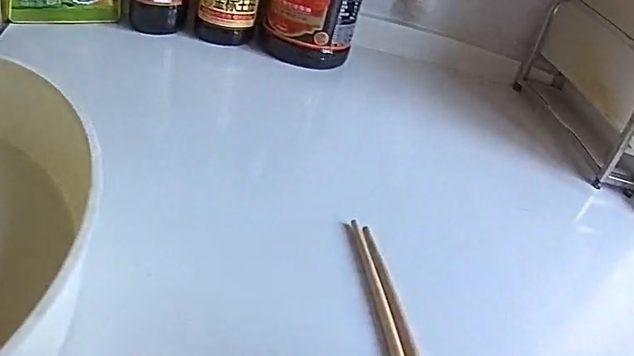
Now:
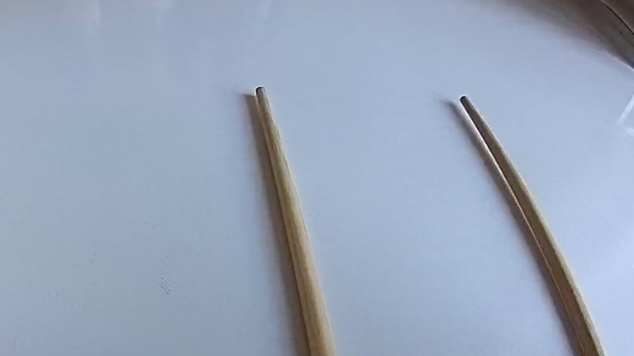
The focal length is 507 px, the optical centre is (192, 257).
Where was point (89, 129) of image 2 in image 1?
[246, 240]
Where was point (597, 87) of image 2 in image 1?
[556, 204]
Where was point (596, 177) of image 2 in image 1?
[550, 273]
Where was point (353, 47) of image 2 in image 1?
[395, 185]
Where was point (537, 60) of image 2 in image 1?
[514, 187]
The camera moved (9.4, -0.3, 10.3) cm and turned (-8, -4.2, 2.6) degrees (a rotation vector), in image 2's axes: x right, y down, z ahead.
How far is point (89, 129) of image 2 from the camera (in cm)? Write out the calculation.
Match in image 1: (246, 240)
Lens distortion: small
Corrected for the turn = (246, 240) rotated by (8, 4.2, -2.6) degrees = (283, 164)
Disparity in x = 283 − 89 = 194 px
Pixels from centre = 283 − 192 = 91 px
Depth = (focal length × move right − pixels from centre × move ahead) / disparity = (507 × 9.4 − 91 × 10.3) / 194 = (4765.8 − 937.3) / 194 = 3828.5 / 194 = 19.7 cm
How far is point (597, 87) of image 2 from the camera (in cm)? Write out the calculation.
Match in image 1: (556, 204)
Lens distortion: too large to triangulate
Depth ≈ 25.0 cm
